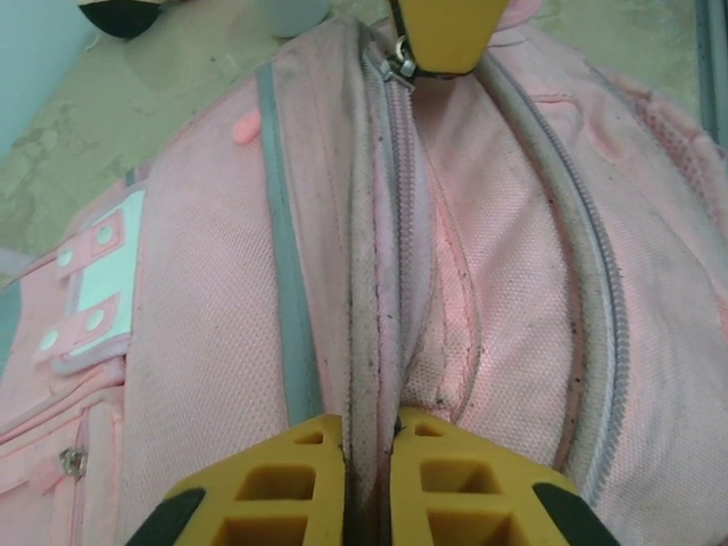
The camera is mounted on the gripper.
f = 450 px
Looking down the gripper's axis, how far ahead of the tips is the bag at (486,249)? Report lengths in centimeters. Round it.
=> Approx. 4 cm.
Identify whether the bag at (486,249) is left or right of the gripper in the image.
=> It's right for the bag at (486,249).
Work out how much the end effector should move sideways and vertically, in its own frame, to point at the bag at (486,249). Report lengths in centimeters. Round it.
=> Go 3 cm to the right and 3 cm up.
